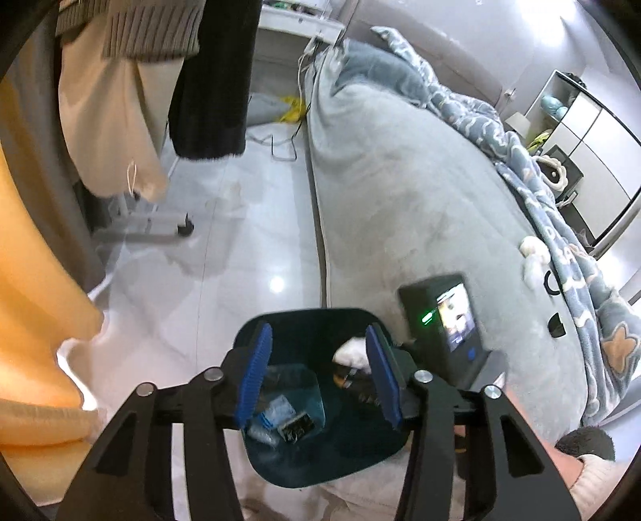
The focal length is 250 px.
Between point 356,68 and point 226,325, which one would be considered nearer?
point 226,325

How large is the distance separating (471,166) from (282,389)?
0.701 metres

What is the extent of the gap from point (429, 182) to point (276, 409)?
52.2 cm

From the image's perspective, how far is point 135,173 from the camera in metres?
0.284

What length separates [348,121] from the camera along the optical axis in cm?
63.3

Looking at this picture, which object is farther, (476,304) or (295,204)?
(295,204)

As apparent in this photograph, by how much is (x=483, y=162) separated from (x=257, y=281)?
32.85 inches

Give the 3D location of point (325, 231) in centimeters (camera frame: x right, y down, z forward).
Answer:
(1.7, -9.0, 63.8)

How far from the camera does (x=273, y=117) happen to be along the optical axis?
1.126 meters

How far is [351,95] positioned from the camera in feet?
2.189

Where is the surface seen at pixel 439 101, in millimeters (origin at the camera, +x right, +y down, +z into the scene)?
(563, -764, 859)

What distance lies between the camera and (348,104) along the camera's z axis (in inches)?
25.94

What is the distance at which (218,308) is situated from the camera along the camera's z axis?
550mm

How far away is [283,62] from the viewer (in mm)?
1201

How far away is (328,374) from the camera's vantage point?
489mm

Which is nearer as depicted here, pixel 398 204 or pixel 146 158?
pixel 146 158

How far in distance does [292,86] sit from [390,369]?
1792 millimetres

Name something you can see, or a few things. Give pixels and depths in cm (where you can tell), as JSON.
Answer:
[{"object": "blue patterned blanket", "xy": [561, 224]}, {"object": "grey cover", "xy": [401, 180], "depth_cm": 40.2}, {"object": "sock", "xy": [353, 353]}, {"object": "dark teal trash bin", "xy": [281, 465]}, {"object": "orange curtain", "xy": [36, 301]}]
